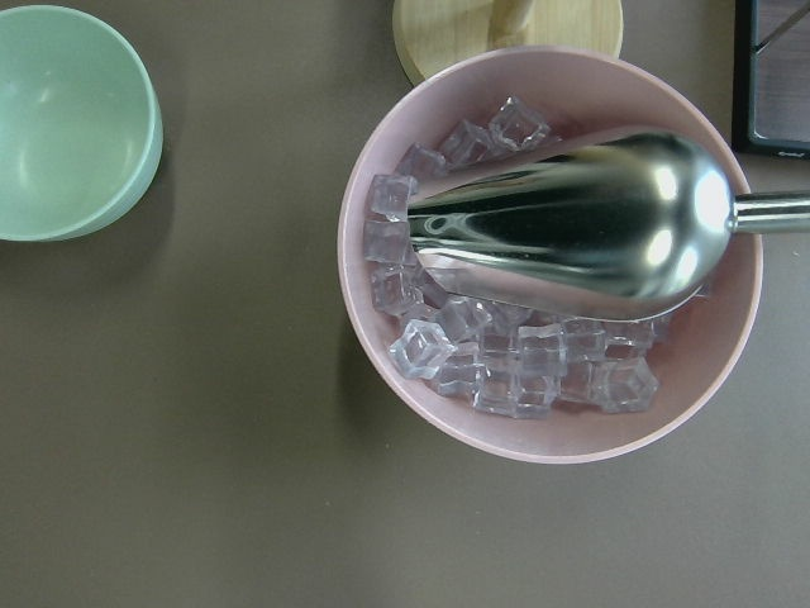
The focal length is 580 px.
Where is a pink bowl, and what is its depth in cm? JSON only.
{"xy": [586, 88], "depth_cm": 30.3}
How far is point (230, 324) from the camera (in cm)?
36.3
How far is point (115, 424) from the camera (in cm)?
35.4
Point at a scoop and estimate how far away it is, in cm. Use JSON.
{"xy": [611, 228], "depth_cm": 26.2}
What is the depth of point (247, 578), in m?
0.345
